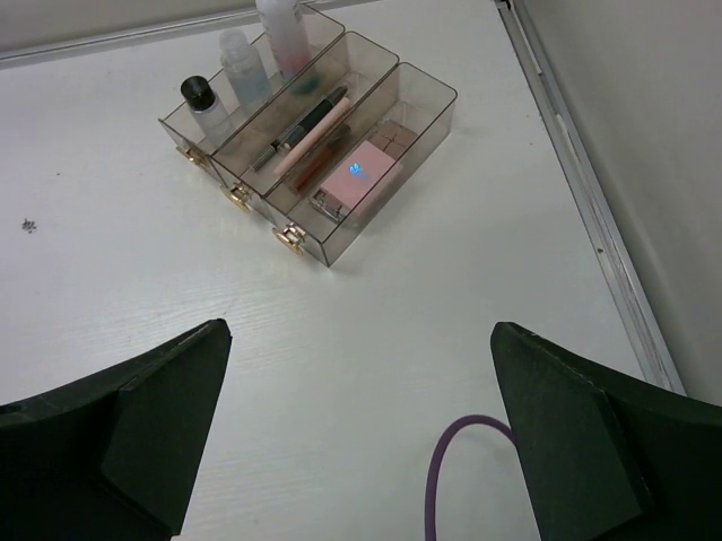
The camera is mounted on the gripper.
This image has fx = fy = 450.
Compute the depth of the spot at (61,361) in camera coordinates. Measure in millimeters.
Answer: Roughly 448 mm from the viewpoint.
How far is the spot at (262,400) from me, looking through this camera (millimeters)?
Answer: About 423 mm.
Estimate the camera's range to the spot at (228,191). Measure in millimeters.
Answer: 465 mm from the camera.
